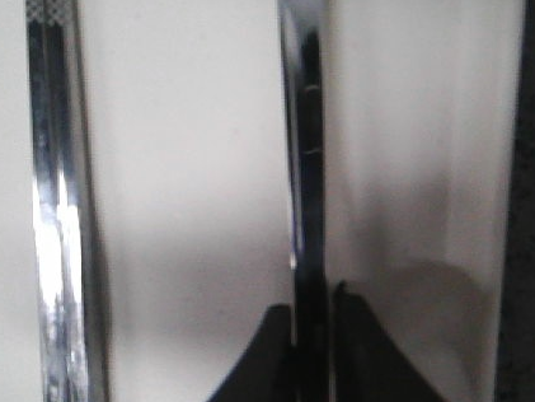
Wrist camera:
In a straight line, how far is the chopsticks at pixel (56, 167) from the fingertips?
approx 6 cm
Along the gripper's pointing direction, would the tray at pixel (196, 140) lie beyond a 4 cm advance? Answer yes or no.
no
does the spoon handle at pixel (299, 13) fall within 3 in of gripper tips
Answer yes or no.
yes
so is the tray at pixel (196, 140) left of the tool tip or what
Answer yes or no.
yes
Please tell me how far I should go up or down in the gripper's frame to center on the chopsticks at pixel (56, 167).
up: 3 cm
